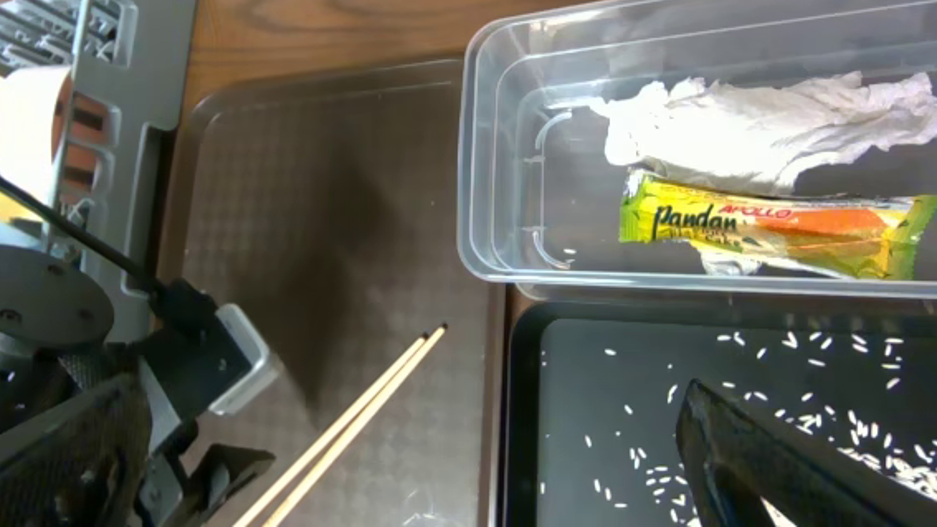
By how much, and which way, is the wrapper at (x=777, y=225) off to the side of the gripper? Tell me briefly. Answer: Should be 189 millimetres right.
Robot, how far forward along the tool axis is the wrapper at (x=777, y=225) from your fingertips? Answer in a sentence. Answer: That'd be 178 millimetres.
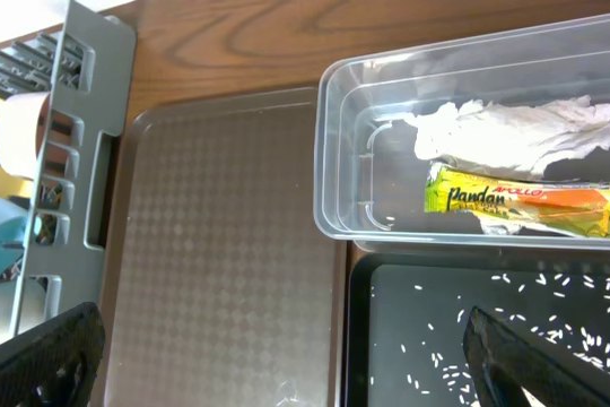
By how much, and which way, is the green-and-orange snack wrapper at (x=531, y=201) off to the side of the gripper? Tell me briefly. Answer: Should be 188 millimetres right.
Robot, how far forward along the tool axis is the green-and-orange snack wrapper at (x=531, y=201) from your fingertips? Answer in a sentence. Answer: That'd be 178 millimetres.
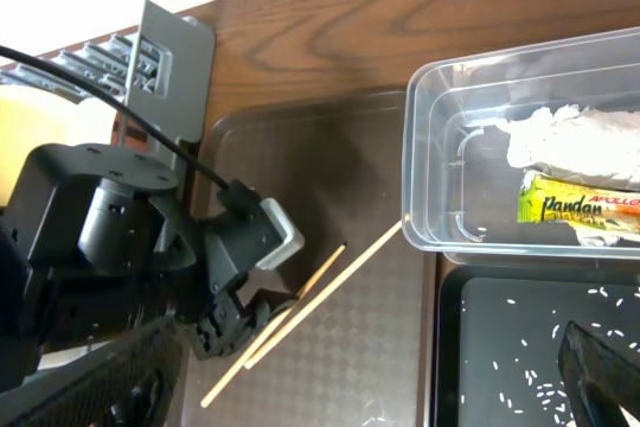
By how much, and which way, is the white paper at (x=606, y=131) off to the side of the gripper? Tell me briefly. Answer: Should be 175 millimetres right.
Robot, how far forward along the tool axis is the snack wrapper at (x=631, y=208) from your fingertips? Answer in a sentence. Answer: That'd be 179 millimetres.
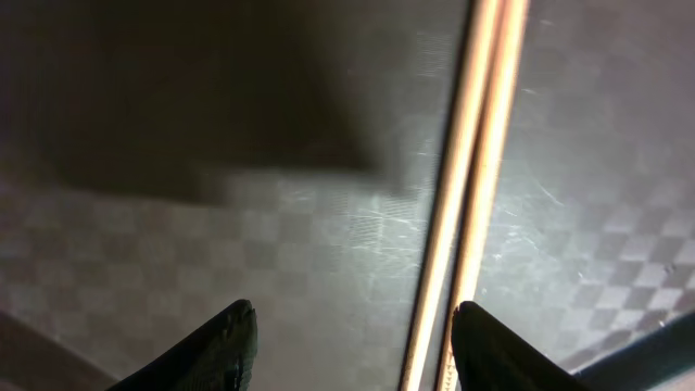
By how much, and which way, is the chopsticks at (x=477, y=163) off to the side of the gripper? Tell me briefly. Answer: Should be 44 millimetres right.
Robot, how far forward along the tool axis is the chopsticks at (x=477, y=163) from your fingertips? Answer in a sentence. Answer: That'd be 42 millimetres.
